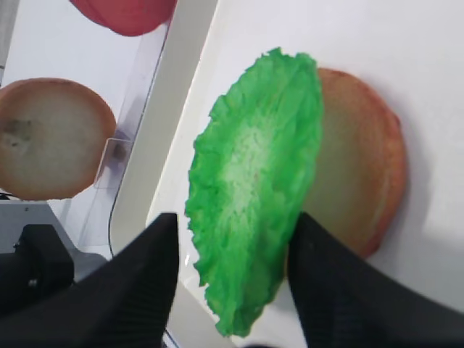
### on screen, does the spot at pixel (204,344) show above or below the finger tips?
below

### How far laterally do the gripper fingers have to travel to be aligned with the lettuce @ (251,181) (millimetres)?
right 6

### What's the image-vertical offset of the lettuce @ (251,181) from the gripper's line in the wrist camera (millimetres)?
up 18

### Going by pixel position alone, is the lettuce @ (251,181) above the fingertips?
yes

